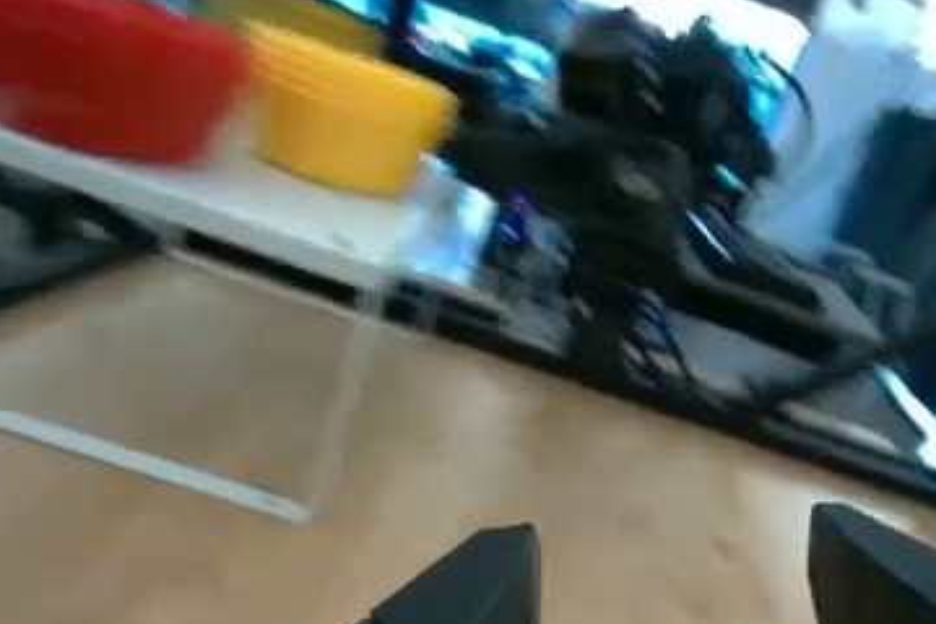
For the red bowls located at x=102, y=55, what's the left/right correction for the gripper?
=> 20 centimeters to the left.
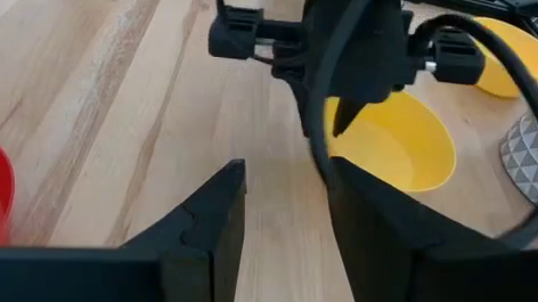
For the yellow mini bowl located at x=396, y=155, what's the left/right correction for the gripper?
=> 13 centimeters to the right.
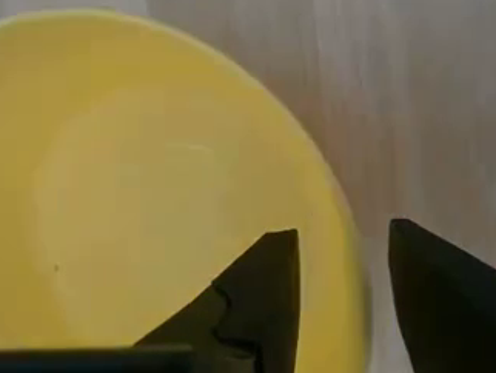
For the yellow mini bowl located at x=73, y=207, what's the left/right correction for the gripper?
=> 7 centimeters to the left.
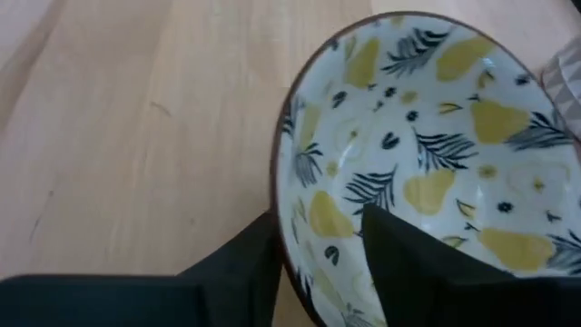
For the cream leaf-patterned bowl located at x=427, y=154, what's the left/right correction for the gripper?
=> 5 centimeters to the right.
